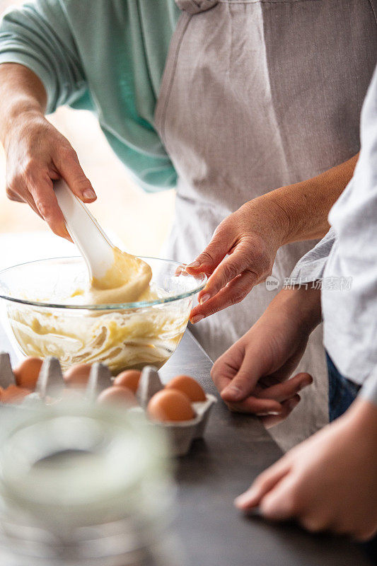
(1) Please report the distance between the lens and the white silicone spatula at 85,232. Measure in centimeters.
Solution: Around 122.7 centimeters.
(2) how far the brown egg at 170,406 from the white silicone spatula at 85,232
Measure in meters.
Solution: Around 0.374 meters.
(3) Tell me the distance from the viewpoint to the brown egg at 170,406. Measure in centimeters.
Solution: Around 94.6 centimeters.
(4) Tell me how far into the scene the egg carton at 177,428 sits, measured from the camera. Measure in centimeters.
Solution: Around 93.1 centimeters.
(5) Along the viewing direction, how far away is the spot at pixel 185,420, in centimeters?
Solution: Around 94.7 centimeters.
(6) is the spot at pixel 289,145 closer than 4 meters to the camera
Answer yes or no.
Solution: Yes.
